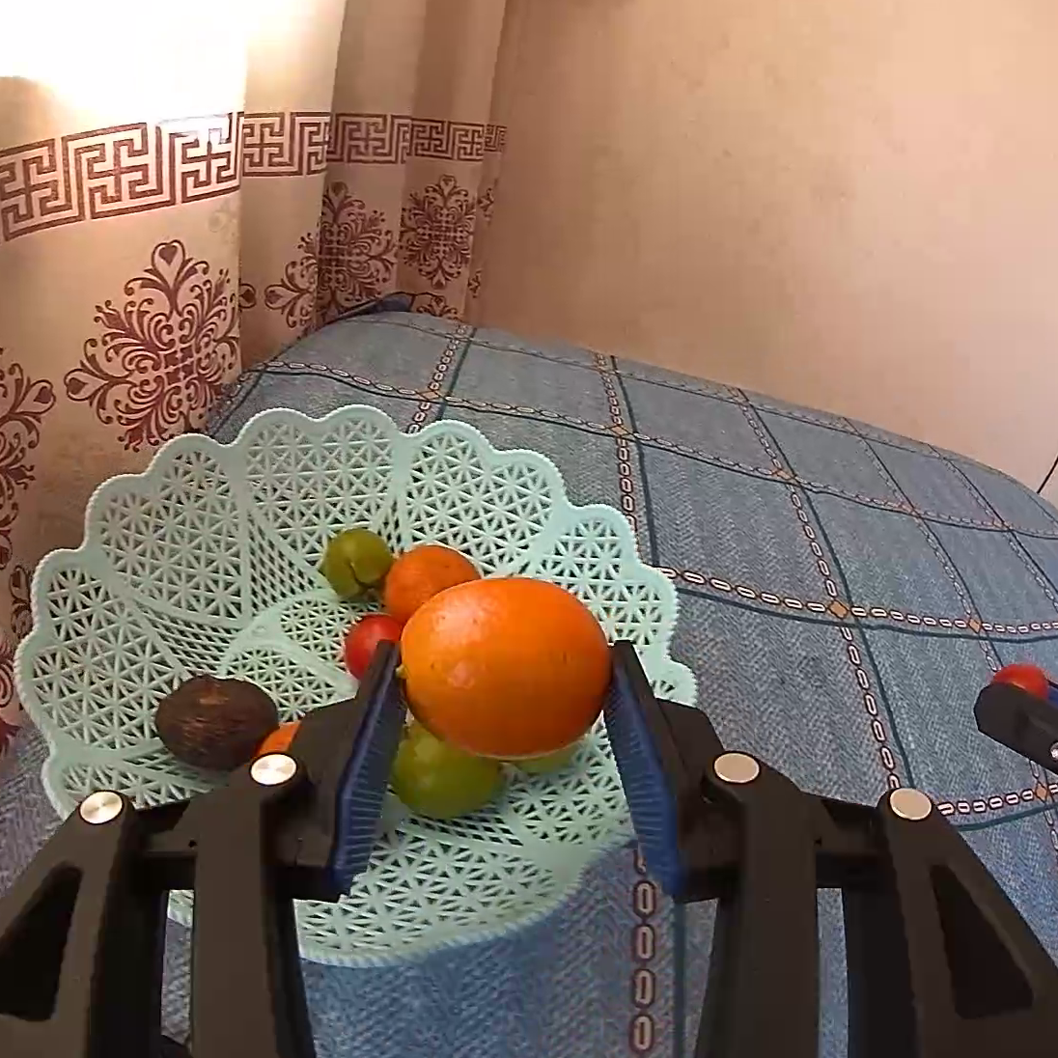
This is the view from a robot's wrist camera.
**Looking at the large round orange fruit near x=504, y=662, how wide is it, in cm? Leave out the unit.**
3.9

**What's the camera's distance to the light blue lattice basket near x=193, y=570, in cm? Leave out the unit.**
21.4

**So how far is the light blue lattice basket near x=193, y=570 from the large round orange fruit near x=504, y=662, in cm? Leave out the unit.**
16.6

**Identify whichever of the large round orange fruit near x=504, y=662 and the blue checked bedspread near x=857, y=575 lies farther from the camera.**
blue checked bedspread

